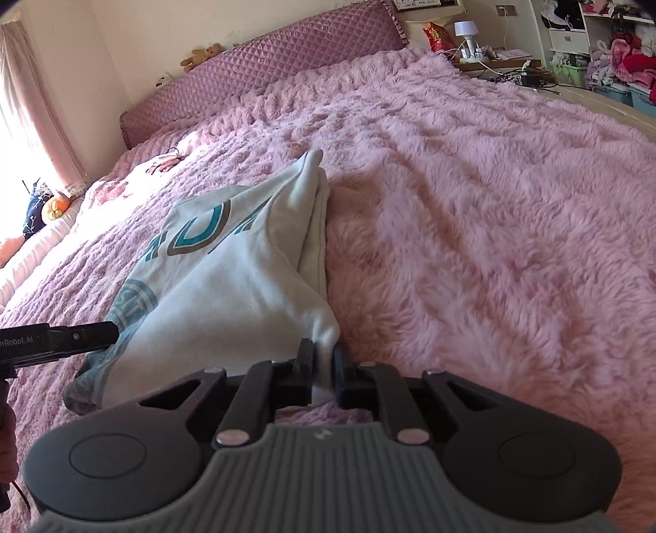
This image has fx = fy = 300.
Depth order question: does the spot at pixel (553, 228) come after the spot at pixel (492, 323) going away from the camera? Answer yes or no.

yes

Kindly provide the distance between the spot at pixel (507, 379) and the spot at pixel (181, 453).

11.7 centimeters

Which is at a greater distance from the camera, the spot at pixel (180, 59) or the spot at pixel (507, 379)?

the spot at pixel (180, 59)

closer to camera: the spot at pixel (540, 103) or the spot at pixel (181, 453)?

the spot at pixel (181, 453)

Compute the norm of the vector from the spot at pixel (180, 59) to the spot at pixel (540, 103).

226.9 centimeters

